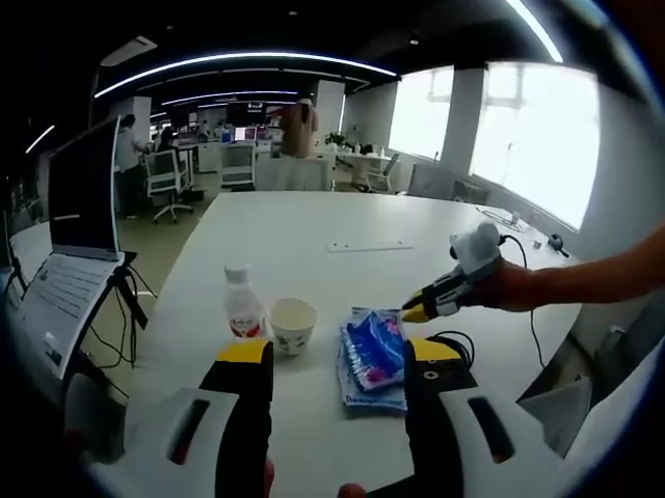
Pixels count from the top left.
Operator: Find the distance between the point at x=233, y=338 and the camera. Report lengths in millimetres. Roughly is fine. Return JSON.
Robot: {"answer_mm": 336}
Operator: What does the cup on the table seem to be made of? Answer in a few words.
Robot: It looks like paper.
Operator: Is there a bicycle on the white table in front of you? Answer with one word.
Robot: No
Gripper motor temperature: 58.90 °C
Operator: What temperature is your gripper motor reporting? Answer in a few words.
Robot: 58.90 °C
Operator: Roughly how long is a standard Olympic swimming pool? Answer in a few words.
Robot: 50 metres
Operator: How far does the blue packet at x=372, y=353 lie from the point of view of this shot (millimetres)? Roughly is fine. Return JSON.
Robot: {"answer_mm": 318}
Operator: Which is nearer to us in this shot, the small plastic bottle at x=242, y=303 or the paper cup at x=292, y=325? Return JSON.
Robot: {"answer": "small plastic bottle"}
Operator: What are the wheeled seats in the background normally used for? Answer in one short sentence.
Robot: They are used for sitting on while working at a desk.
